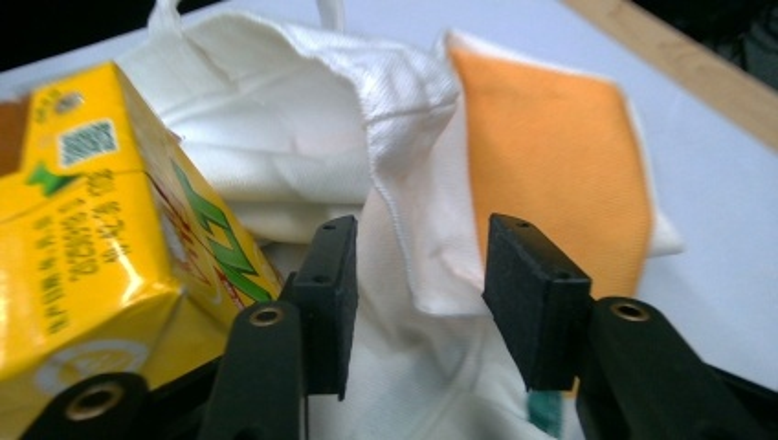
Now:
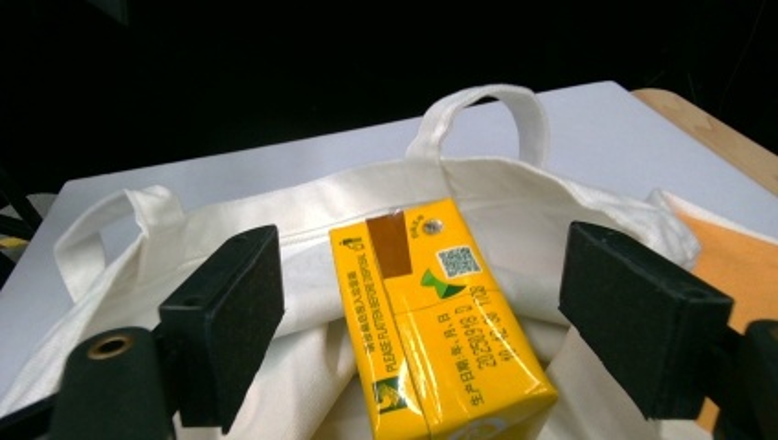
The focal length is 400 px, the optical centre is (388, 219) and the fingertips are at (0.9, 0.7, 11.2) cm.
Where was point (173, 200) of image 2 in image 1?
out of view
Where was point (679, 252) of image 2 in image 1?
[413, 96]
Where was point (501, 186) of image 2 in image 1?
[258, 51]
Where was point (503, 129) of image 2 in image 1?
out of view
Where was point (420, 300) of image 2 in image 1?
[19, 205]
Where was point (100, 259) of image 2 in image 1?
out of view
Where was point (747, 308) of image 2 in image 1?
[532, 147]
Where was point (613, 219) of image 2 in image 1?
[328, 65]
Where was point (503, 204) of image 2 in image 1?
[281, 77]
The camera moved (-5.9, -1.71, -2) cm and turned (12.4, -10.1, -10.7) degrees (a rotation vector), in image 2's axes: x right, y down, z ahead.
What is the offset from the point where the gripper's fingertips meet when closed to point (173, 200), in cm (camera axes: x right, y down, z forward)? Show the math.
Same point in image 1: out of view, so can't triangulate
Depth by eye: about 18.6 cm
Right of the camera = (x - centre x) * depth / focal length = (173 - 388) * 18.6 / 400 = -10.0 cm
Down from the camera = (y - centre y) * depth / focal length = (200 - 219) * 18.6 / 400 = -0.9 cm
Offset = (right, down, depth) - fingertips = (-10.0, -0.9, 18.6) - (0.9, 0.7, 11.2) = (-10.9, -1.6, 7.4) cm
Between the fingers? no
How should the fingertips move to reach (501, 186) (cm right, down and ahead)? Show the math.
Same point in image 1: (258, 51)
Lens distortion: small
With the camera's turn undone = (258, 51) rotated by (-12.4, 10.1, 10.7) degrees = (360, 137)
Disparity in x = 360 - 501 = -141 px
Pixels from centre = 360 - 388 = -28 px
Depth = (focal length * move right - pixels from centre * move ahead) / disparity = (400 * (-5.9) - (-28) * (-2)) / (-141) = (-2360 - 56) / (-141) = -2416 / (-141) = 17.1 cm
Right of the camera = (x - centre x) * depth / focal length = (501 - 388) * 17.1 / 400 = 4.8 cm
Down from the camera = (y - centre y) * depth / focal length = (186 - 219) * 17.1 / 400 = -1.4 cm
Offset = (right, down, depth) - fingertips = (4.8, -1.4, 17.1) - (0.9, 0.7, 11.2) = (3.9, -2.1, 5.9) cm
Between the fingers? no
